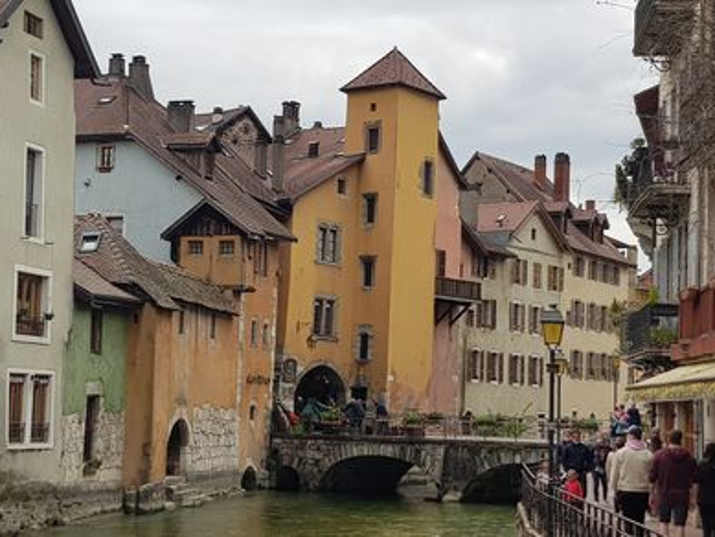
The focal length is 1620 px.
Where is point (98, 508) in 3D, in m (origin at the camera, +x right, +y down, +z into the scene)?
(-7.22, 6.68, 44.96)

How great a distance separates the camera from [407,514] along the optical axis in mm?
52924

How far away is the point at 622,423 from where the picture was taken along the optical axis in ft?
108

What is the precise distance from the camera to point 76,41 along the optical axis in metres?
43.4

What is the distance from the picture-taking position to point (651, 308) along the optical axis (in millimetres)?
31901

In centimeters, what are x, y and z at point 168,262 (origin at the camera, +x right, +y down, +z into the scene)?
(-708, -24, 6040)

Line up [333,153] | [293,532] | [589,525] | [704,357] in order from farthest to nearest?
1. [333,153]
2. [293,532]
3. [704,357]
4. [589,525]

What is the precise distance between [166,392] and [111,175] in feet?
49.3

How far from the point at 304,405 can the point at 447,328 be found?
10035 mm

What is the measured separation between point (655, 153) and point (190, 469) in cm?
2377

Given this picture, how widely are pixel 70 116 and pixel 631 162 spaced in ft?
52.1

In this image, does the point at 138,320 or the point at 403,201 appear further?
the point at 403,201

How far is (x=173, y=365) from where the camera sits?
50.3 metres

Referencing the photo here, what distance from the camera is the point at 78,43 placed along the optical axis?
43429 mm

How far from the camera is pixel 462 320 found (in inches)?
3048

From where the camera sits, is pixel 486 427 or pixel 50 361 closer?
pixel 50 361

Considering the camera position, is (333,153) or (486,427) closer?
(486,427)

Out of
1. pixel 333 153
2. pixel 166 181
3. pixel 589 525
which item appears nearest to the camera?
pixel 589 525

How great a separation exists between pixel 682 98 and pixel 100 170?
45.7 meters

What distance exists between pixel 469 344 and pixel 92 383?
35.1 m

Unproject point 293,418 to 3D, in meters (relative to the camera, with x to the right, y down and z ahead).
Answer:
(-2.52, 5.87, 63.29)

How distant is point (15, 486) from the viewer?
40.2 m

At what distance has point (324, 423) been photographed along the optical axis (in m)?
62.2
